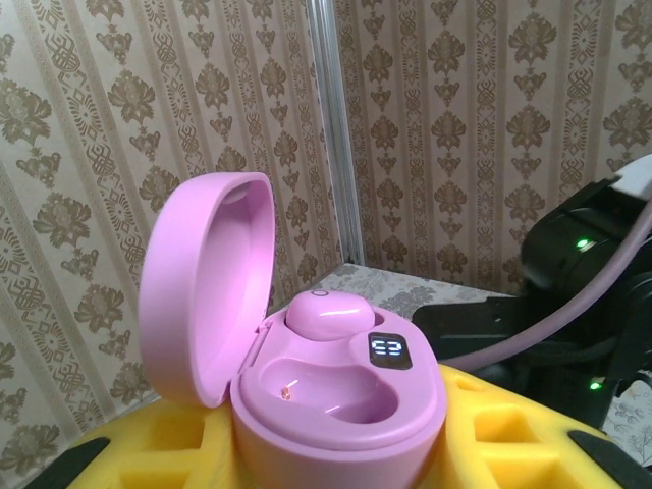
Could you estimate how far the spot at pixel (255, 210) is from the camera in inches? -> 3.9 inches
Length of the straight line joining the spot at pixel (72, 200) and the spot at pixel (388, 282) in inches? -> 22.9 inches
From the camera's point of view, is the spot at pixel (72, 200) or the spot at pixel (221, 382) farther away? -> The spot at pixel (72, 200)
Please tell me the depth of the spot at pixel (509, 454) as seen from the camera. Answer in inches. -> 2.2 inches
